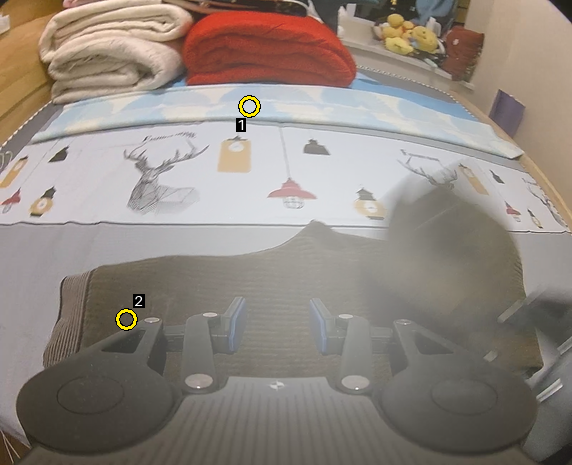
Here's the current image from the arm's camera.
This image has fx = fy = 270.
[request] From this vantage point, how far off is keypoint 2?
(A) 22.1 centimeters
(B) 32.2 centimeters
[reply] A
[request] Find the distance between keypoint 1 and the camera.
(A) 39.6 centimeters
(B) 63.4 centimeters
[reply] B
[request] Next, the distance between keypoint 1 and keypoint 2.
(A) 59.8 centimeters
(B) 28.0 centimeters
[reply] A
